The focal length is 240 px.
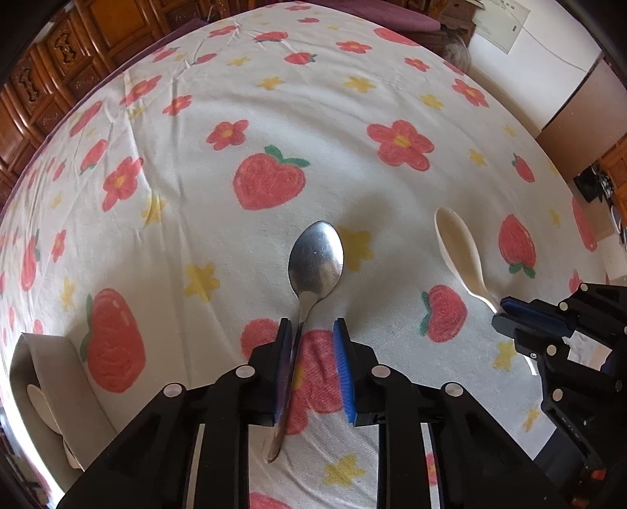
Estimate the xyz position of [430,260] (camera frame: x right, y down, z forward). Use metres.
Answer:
(0.073, -0.003, 0.138)

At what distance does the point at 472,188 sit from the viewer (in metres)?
0.153

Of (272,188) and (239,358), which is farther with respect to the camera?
(272,188)

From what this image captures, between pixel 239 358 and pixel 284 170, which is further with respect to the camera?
pixel 284 170

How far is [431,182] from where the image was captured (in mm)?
152

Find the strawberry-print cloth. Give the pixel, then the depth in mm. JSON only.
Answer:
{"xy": [243, 129], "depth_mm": 164}

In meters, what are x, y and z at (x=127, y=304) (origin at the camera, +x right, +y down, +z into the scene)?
(-0.131, 0.027, 0.131)

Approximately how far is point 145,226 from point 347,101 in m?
0.193

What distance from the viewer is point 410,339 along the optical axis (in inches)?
5.02

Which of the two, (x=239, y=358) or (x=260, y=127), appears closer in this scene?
(x=239, y=358)

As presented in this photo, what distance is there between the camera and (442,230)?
5.05 inches

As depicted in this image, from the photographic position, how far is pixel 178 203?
14.9 centimetres

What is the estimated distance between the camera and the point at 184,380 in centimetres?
12.1

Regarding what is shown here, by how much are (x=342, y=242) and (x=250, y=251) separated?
0.181 ft

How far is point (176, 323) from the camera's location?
0.424 feet

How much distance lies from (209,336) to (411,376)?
121 millimetres

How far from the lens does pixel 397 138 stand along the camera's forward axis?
0.162 m

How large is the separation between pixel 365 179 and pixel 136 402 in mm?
224
